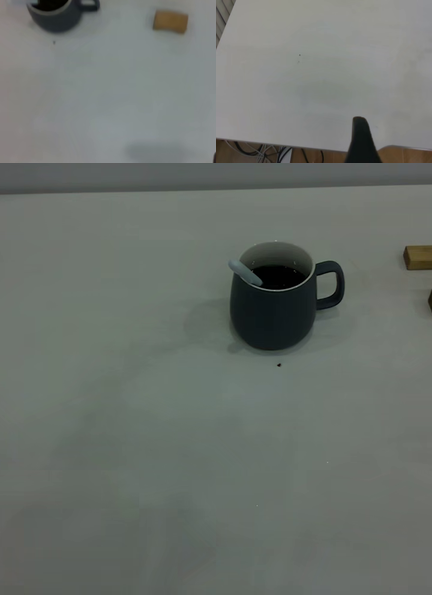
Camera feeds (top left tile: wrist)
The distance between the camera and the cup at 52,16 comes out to 52.3 cm.
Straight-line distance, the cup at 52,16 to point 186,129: 30.4 cm.
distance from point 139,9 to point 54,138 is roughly 29.0 cm
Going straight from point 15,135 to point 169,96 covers 28.4 cm.
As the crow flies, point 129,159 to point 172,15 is 27.3 cm.
